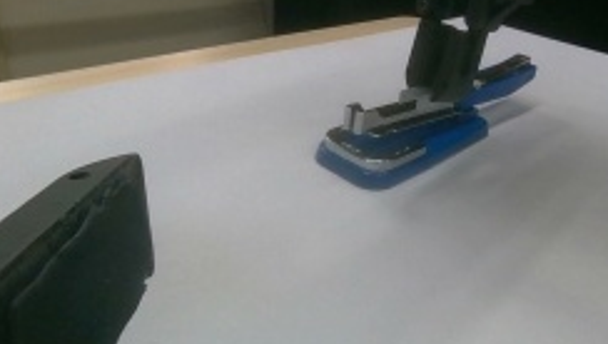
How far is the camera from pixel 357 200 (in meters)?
0.307

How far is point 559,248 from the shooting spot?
0.274m

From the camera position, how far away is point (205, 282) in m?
0.243

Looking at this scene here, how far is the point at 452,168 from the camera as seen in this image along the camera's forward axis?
1.134 feet

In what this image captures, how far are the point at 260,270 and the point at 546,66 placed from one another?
1.456ft

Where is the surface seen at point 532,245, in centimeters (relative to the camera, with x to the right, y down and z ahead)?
(11.9, 3.8, 27.6)

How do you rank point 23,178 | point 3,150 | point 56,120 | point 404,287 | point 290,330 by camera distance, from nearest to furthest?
point 290,330, point 404,287, point 23,178, point 3,150, point 56,120

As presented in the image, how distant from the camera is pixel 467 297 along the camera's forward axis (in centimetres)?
24.0

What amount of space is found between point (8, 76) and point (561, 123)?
1422 mm

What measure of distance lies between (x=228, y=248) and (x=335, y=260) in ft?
0.170

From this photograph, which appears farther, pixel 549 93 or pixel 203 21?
pixel 203 21

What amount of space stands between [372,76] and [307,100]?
0.300 ft

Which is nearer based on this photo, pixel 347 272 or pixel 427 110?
pixel 347 272

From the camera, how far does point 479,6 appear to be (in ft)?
0.827

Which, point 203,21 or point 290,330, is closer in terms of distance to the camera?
point 290,330

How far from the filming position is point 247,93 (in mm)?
437

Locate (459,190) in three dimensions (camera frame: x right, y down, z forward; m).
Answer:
(0.094, 0.011, 0.321)

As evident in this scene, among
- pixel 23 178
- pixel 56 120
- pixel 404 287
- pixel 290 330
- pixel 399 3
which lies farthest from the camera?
pixel 399 3

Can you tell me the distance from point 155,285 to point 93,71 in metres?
0.301

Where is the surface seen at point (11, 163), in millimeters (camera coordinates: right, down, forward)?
(-167, -6, 323)

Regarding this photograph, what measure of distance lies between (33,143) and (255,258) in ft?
0.583

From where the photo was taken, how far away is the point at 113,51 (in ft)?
5.187

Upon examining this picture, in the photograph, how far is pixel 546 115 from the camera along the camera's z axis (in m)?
0.431
